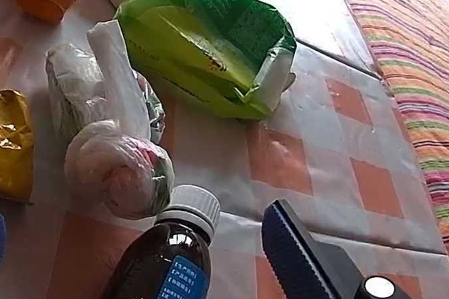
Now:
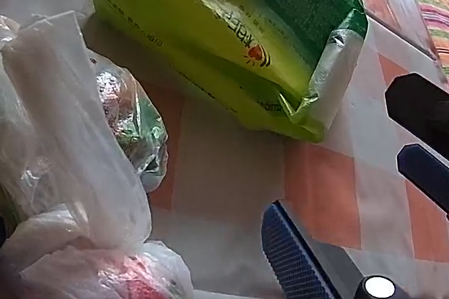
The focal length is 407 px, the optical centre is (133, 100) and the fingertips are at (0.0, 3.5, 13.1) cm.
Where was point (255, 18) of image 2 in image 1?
[216, 44]
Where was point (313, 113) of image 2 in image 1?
[257, 97]
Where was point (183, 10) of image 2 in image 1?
[171, 40]
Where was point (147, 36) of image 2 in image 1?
[150, 56]
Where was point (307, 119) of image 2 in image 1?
[253, 100]
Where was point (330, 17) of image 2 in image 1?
[269, 42]
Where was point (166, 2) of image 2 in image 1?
[161, 36]
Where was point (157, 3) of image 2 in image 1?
[155, 37]
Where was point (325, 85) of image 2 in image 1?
[264, 80]
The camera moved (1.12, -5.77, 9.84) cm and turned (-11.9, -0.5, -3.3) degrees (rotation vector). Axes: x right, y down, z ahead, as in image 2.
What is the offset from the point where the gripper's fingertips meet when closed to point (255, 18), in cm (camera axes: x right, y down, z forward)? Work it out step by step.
Same point in image 1: (216, 44)
Lens distortion: small
Without the rotation = (216, 44) rotated by (11.9, 0.5, 3.3) degrees = (230, -41)
Parallax in y = -41 − 18 = -59 px
Pixels from centre = -41 − 100 = -141 px
Depth = (focal length × move down − pixels from centre × move ahead) / parallax = (407 × (-5.77) − (-141) × 9.84) / (-59) = (-2348.39 − (-1387.44)) / (-59) = -960.95 / (-59) = 16.3 cm
Right of the camera ≈ 5.1 cm
Down from the camera ≈ -3.5 cm
From the fingertips = (right, down, depth) − fingertips = (5.1, -3.5, 16.3) − (0.0, 3.5, 13.1) = (5.1, -7.0, 3.2) cm
Would closing now pinch that exact spot? no
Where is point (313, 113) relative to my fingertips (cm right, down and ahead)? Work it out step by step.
Same point in image 1: (257, 97)
Lens distortion: noticeable, but triangulation still works here
Without the rotation = (257, 97) rotated by (11.9, 0.5, 3.3) degrees = (266, 19)
Parallax in y = 19 − 113 = -94 px
Pixels from centre = 19 − 100 = -81 px
Depth = (focal length × move down − pixels from centre × move ahead) / parallax = (407 × (-5.77) − (-81) × 9.84) / (-94) = (-2348.39 − (-797.04)) / (-94) = -1551.35 / (-94) = 16.5 cm
Right of the camera ≈ 7.8 cm
Down from the camera ≈ 0.6 cm
From the fingertips = (right, down, depth) − fingertips = (7.8, 0.6, 16.5) − (0.0, 3.5, 13.1) = (7.8, -2.9, 3.4) cm
Would closing now pinch that exact spot? no
